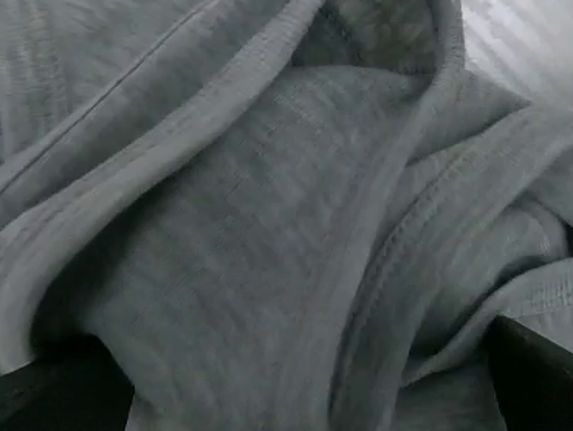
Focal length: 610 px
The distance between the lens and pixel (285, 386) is 0.101 m.
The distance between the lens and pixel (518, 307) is 0.129 m.
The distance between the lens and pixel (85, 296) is 0.112 m.
